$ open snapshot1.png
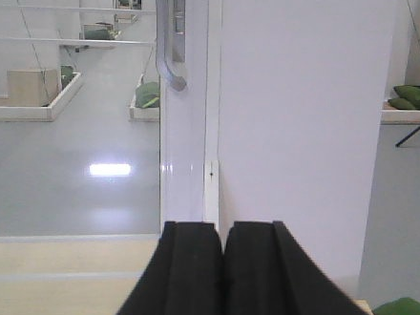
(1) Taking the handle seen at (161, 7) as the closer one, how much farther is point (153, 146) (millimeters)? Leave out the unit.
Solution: 334
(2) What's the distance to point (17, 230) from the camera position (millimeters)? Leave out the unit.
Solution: 1457
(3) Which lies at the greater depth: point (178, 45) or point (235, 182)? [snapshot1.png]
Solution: point (235, 182)
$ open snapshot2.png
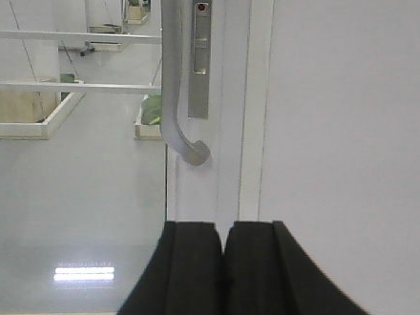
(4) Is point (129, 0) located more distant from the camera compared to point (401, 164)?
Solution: no
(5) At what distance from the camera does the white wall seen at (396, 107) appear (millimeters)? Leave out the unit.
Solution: 648
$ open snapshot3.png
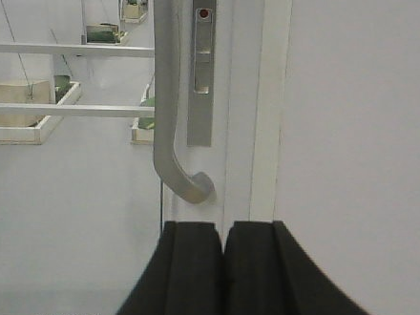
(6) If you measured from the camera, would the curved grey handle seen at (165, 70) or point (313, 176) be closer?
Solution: curved grey handle seen at (165, 70)
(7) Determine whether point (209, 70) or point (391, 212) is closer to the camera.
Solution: point (209, 70)
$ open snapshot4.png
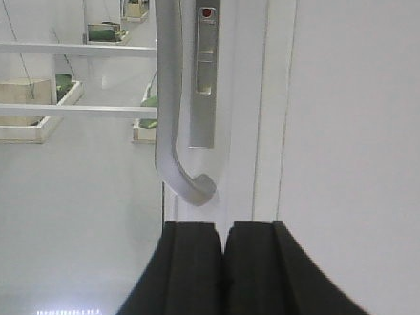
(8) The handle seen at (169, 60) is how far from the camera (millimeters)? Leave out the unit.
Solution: 435
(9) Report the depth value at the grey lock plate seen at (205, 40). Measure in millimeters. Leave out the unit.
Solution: 491
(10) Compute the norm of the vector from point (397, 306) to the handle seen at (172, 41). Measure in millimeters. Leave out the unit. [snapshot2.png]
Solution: 559
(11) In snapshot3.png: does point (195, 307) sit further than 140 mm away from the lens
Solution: no
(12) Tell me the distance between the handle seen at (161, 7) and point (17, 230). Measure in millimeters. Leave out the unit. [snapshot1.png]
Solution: 846
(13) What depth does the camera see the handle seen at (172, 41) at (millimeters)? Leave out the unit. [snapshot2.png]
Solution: 566
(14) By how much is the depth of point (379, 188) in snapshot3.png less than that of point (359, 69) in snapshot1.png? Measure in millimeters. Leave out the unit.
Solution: 573
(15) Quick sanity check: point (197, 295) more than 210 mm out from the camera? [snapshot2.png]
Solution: no
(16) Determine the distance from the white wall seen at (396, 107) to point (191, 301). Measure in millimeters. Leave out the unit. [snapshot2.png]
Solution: 628
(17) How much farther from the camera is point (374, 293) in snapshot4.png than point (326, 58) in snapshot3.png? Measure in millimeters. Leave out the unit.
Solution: 105
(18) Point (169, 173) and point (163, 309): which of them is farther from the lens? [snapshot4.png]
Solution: point (169, 173)
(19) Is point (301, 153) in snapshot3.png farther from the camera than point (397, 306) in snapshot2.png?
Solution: no
